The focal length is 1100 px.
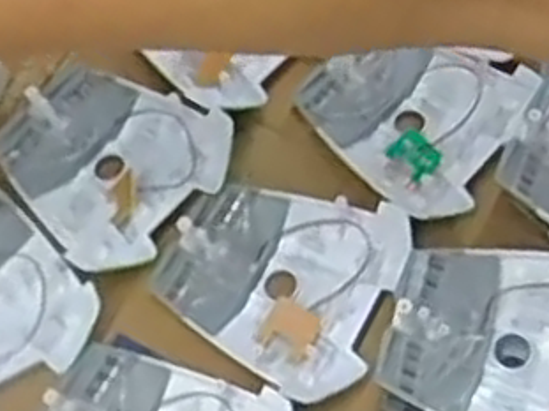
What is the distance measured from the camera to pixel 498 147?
54.9 centimetres

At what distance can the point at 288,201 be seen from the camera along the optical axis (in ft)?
1.779

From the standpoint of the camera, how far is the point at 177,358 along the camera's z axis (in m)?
0.516

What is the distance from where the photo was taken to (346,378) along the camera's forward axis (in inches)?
19.65

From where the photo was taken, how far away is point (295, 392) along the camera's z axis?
0.493 m

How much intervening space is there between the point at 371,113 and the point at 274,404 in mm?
164

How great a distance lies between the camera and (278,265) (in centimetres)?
54.0

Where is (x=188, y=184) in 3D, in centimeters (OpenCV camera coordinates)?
(-4.3, -1.1, 54.3)

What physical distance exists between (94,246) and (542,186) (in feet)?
0.705

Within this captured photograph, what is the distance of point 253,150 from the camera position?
1.888 feet

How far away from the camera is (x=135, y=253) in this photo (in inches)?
20.71

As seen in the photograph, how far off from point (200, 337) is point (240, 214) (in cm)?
6.6

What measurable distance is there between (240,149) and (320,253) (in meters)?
0.077

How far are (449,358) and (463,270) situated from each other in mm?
41

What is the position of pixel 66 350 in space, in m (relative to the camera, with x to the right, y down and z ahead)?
(-0.096, 0.067, 0.513)

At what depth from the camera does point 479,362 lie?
0.485m

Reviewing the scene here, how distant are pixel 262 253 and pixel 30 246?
110 mm

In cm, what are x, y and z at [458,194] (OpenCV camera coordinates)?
(8.9, -0.5, 53.3)
